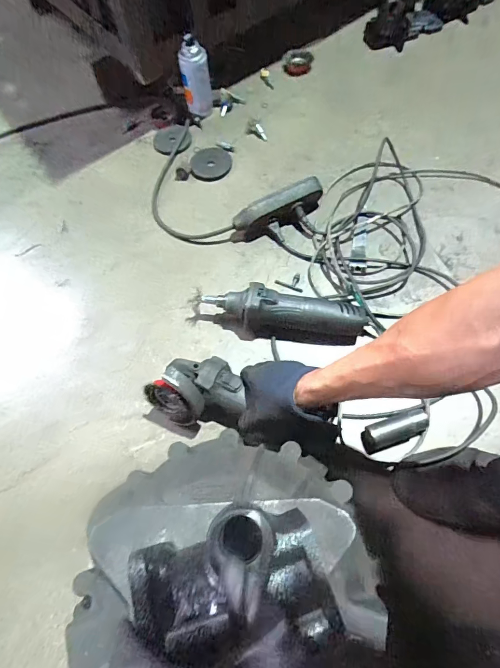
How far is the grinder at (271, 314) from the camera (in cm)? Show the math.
Endpoints: (195, 297), (362, 334)
True size ≈ 28.5 cm
Size in pixels = √((362 - 195)² + (334 - 297)²) = 171 px
Focal length ≈ 380 px
Depth = focal length × true size / size in pixels = 380 × 28.5 / 171 = 63.3 cm
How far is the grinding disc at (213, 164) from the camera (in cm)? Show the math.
Endpoints: (189, 163), (232, 163)
True size ≈ 9.4 cm
Size in pixels = 232 - 189 = 43 px
Depth = focal length × true size / size in pixels = 380 × 9.4 / 43 = 83.1 cm
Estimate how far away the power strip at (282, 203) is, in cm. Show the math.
Endpoints: (233, 228), (322, 188)
True size ≈ 18.9 cm
Size in pixels = √((322 - 233)² + (228 - 188)²) = 98 px
Depth = focal length × true size / size in pixels = 380 × 18.9 / 98 = 73.3 cm
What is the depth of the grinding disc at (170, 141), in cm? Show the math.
Endpoints: (153, 140), (191, 140)
True size ≈ 9.0 cm
Size in pixels = 191 - 153 = 38 px
Depth = focal length × true size / size in pixels = 380 × 9.0 / 38 = 90.0 cm
